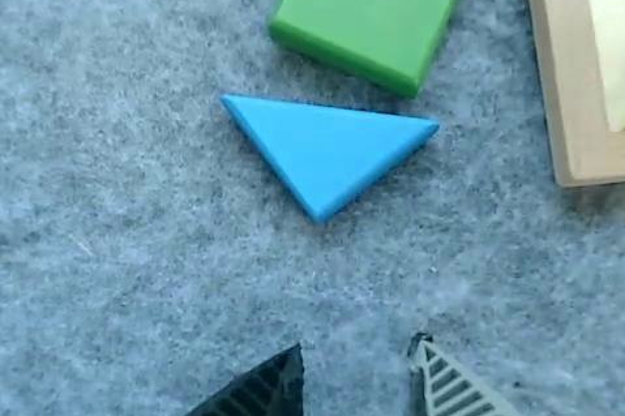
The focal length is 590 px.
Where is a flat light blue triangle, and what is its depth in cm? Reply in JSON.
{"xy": [328, 145], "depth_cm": 12.2}
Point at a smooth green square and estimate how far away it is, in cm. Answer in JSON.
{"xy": [368, 9], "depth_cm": 12.2}
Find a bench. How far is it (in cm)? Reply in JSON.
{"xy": [75, 249], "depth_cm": 12.8}
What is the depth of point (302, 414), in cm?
11.8
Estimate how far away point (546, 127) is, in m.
0.130
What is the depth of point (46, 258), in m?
0.128
